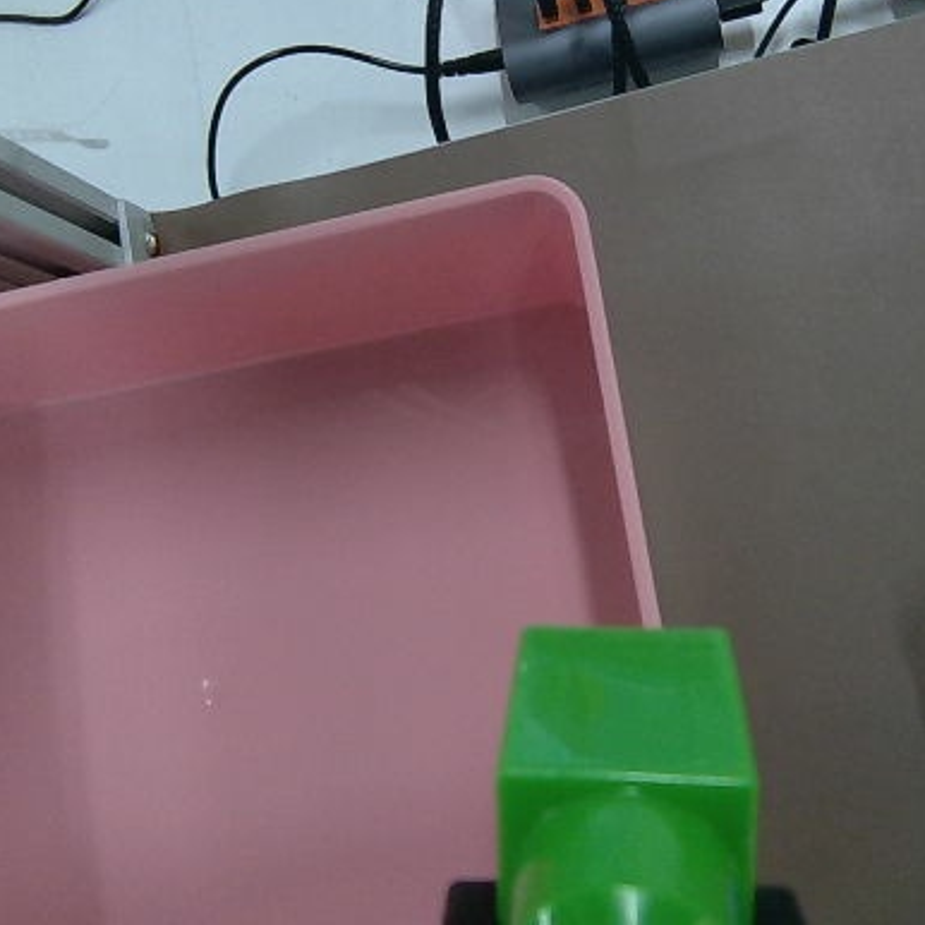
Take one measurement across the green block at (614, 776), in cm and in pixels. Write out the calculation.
True span: about 3.0 cm
Edge pixels: (497, 776), (756, 776)
Span in the image = 756 - 497 = 259 px
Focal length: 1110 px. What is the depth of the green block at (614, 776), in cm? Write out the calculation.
Distance from the camera = focal length * true span / span in the image = 1110 * 3.0 / 259 = 12.9 cm
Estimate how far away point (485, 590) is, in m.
0.37
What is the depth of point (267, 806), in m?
0.37
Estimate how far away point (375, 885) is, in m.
0.36
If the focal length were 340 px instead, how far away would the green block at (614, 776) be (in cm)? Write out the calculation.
Distance from the camera = focal length * true span / span in the image = 340 * 3.0 / 259 = 3.9 cm
